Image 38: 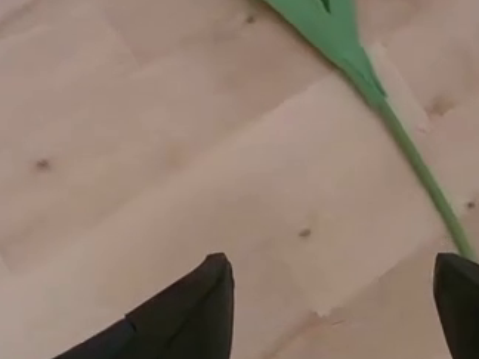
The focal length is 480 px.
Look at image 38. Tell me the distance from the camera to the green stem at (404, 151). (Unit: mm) From the look of it, the green stem at (404, 151) is 230 mm from the camera.
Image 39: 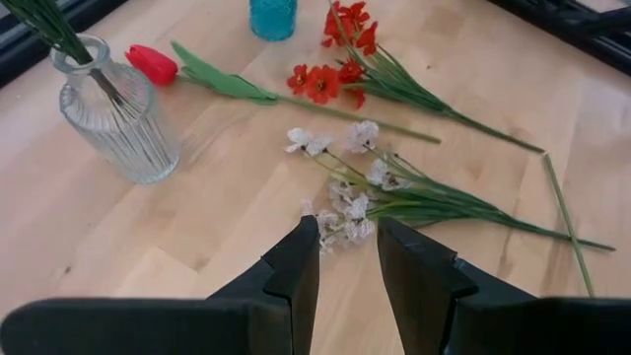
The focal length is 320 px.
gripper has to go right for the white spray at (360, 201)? yes
